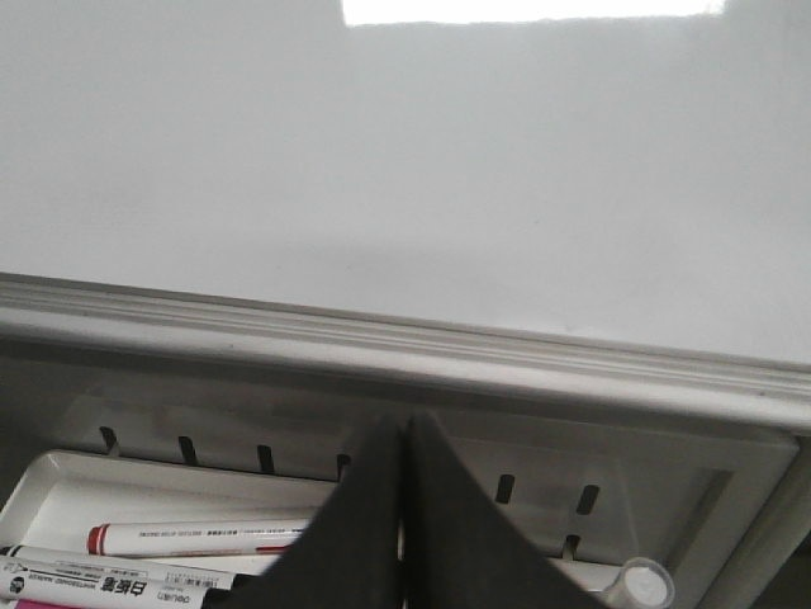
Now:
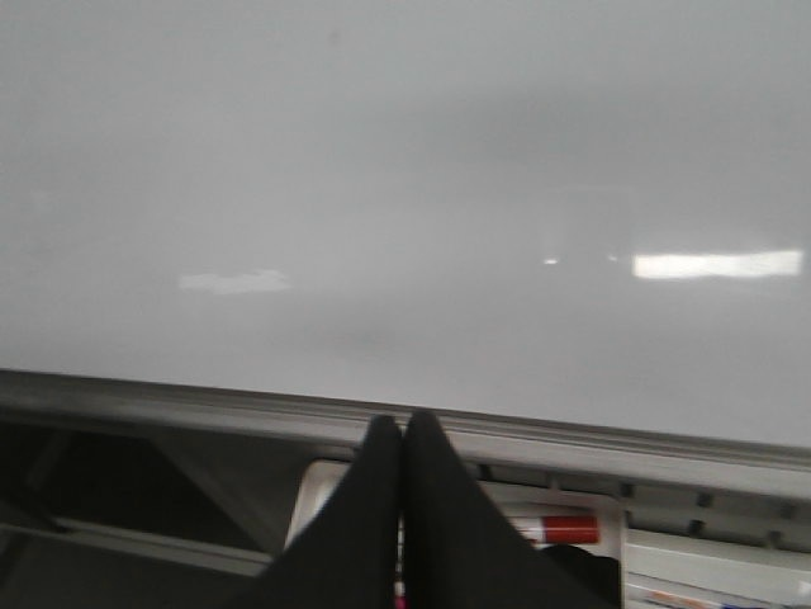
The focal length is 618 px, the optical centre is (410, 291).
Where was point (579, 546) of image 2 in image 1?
hidden
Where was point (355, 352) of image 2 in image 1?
[100, 218]
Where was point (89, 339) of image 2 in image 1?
out of view
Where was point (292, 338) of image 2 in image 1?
[16, 196]
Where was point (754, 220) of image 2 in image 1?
[569, 96]
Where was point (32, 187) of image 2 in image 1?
out of view
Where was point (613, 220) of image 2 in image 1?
[428, 83]
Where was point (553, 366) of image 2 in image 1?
[346, 246]
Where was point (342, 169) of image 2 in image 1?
out of view
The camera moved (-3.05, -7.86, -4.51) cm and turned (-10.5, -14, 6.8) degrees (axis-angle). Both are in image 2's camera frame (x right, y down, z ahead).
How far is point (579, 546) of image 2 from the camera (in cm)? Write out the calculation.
Same point in image 1: hidden, so can't triangulate
Depth by eye ≈ 35.1 cm
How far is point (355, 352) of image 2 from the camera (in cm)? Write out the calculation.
Same point in image 1: (100, 218)
Lens distortion: small
Without the rotation = (100, 218) rotated by (10.5, 14, -6.8) degrees = (252, 138)
Parallax in y = 138 - 352 = -214 px
Pixels from centre = 138 - 291 = -153 px
Depth = (focal length × move down - pixels from centre × move ahead) / parallax = (618 × (-7.86) - (-153) × (-4.51)) / (-214) = (-4857.48 - 690.03) / (-214) = -5547.51 / (-214) = 25.9 cm
